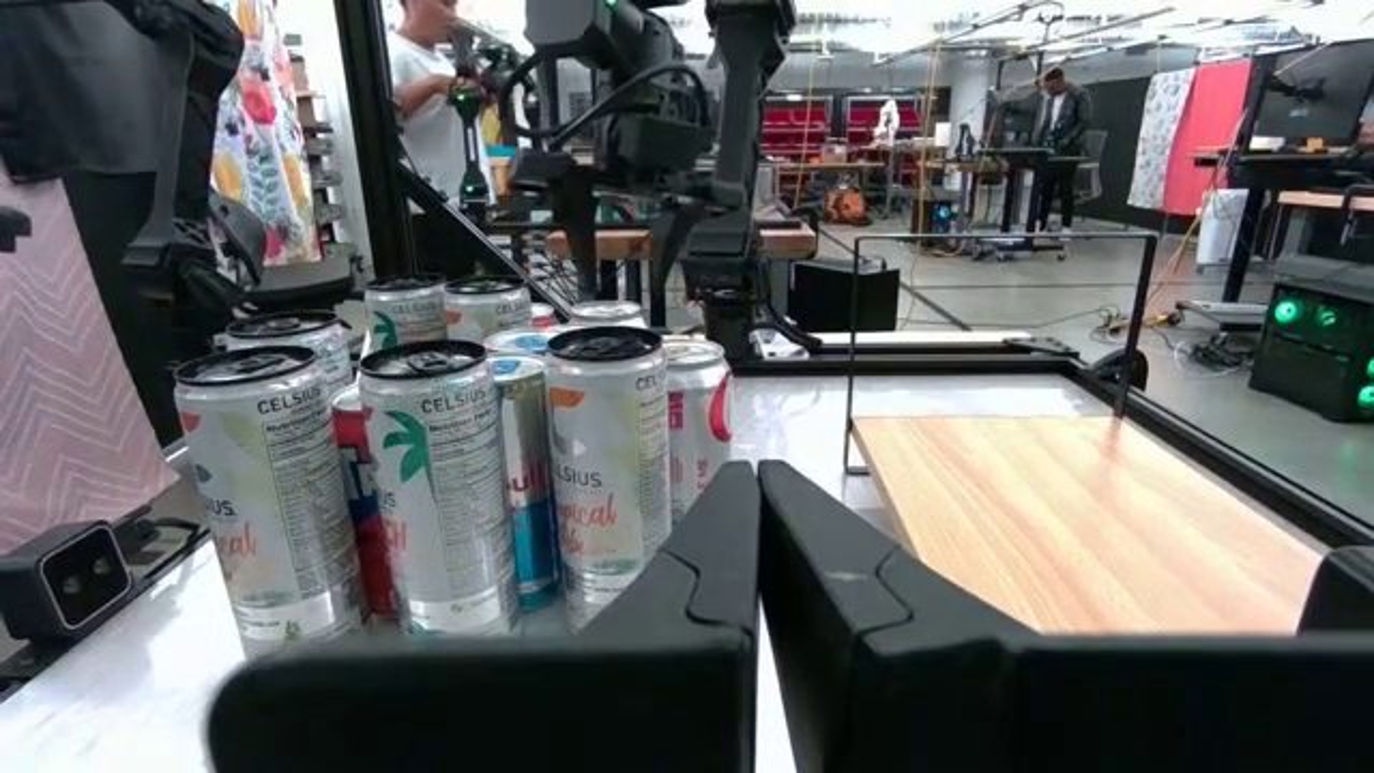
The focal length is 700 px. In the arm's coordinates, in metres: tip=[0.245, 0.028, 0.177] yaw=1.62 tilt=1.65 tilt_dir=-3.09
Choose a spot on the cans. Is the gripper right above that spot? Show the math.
Cans: at (428, 464)
Where the gripper would land: below the picture
Offset right in the picture ≈ -0.120 m
Offset up in the picture ≈ 0.173 m
Picture right, in the arm's axes = (cos(yaw), sin(yaw)) = (cos(1.62), sin(1.62)) = (-0.049, 0.999)
Picture up, in the arm's axes = (-sin(yaw), cos(yaw)) = (-0.999, -0.049)
Move = offset right · picture right + offset up · picture up = -0.120 · (-0.049, 0.999) + 0.173 · (-0.999, -0.049) = (-0.167, -0.128) m
Target = tip + move = (0.245, 0.028) + (-0.167, -0.128) = (0.078, -0.100) m
Distance to move = √((-0.167)² + (-0.128)²) = 0.210 m
Lined up (within 0.02 m)? 0.210 ≥ 0.02, so no
